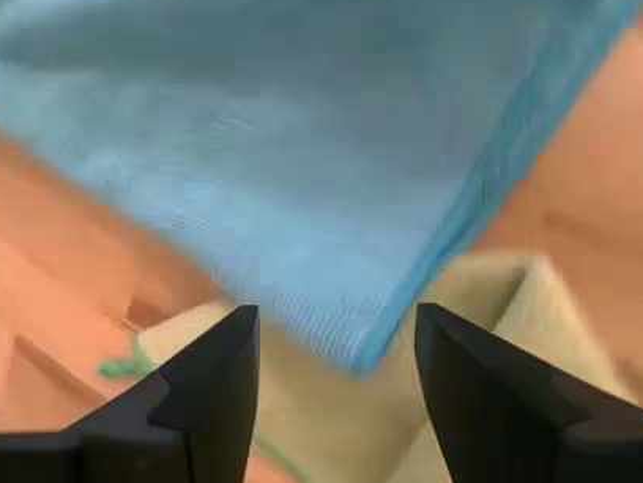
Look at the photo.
Measured from the camera, the spot at pixel <405, 0> is 16.9 cm away.
The estimated distance from the spot at pixel <405, 0> to the spot at pixel <380, 8> is 0.9 cm.
The spot at pixel <380, 8> appears at a camera distance of 17.2 cm.
From where the picture was taken, the spot at pixel <530, 341> is about 15.7 cm away.
The spot at pixel <528, 291> appears at a camera distance of 16.2 cm.
The estimated depth of the spot at pixel <306, 294> from the camera is 18.1 cm.
